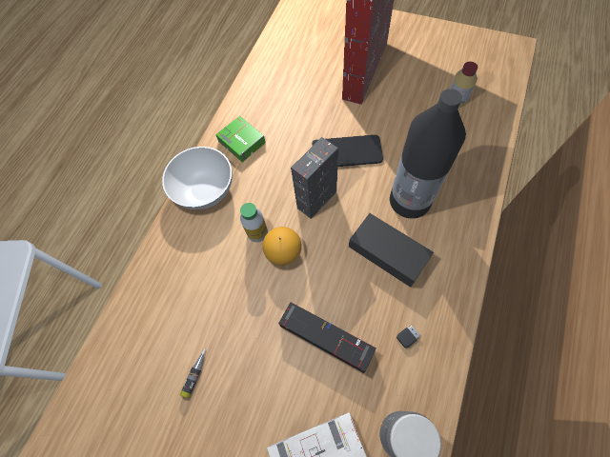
nearest pick (the bowl at (197, 178), the bottle at (428, 156)):
The bottle.
camera-to-point (2, 373) distance:
119.1 cm.
est. distance the bottle at (428, 156) to the bowl at (197, 178):
50.9 cm.
